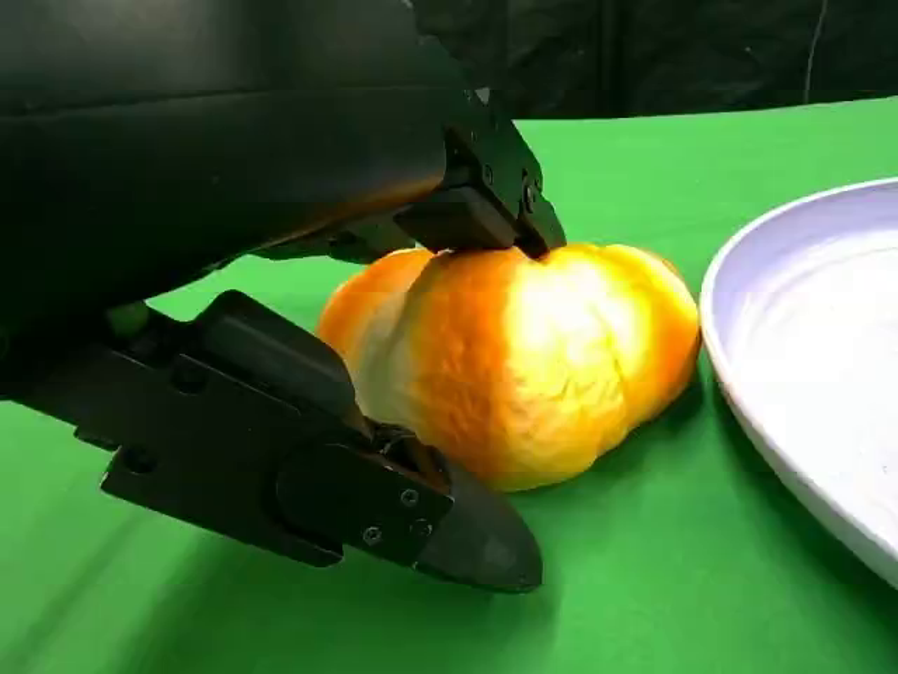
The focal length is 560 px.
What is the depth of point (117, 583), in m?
0.127
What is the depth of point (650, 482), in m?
0.130
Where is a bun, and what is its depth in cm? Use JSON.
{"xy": [519, 358], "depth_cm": 11.0}
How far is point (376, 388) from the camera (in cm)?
12.7
